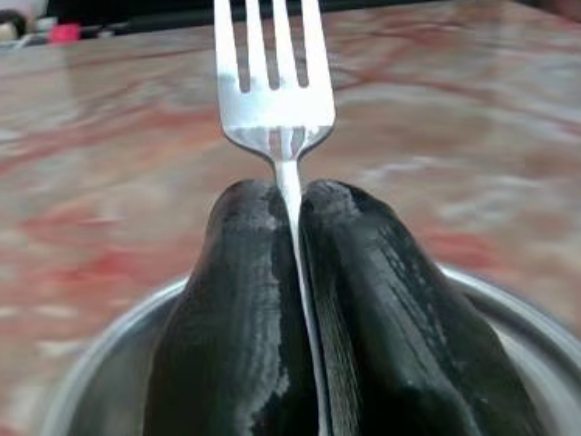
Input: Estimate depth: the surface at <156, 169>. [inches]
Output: Its depth is about 18.0in.
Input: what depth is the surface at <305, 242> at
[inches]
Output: I'd estimate 3.5in.
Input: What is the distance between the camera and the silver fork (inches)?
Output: The depth is 4.9in.
